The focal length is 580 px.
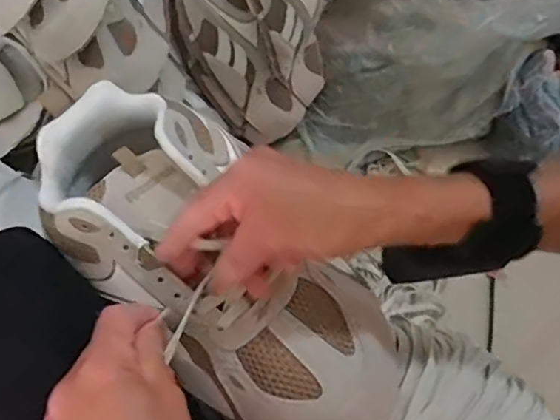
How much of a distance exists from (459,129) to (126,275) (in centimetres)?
60.9

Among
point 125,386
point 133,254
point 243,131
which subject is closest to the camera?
point 125,386

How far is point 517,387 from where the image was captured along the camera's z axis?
37.9 cm

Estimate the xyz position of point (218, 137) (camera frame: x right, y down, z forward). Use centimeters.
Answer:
(-4.3, -4.9, 38.7)

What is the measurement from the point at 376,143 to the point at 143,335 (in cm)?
58.7

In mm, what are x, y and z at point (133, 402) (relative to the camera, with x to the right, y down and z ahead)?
(-64, 83, 250)

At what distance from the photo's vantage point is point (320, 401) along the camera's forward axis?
1.079 ft

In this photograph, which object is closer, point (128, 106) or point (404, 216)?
point (404, 216)

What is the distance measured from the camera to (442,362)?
0.371 metres

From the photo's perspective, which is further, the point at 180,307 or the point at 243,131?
the point at 243,131

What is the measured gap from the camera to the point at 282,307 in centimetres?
33.8

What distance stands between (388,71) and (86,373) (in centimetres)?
61.1

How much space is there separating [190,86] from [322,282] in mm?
407

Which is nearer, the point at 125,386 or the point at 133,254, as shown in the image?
the point at 125,386

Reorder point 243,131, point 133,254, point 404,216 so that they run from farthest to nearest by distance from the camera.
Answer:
point 243,131 > point 133,254 > point 404,216

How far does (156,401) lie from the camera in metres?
0.258

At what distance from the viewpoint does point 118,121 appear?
1.269 feet

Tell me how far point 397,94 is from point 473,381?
493 mm

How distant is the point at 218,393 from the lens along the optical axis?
34.8cm

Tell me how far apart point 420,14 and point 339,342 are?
51.7 centimetres

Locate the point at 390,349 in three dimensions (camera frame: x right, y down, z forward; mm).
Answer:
(64, 82, 361)

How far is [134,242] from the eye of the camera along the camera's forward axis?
325 mm

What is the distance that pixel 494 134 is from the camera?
33.74 inches
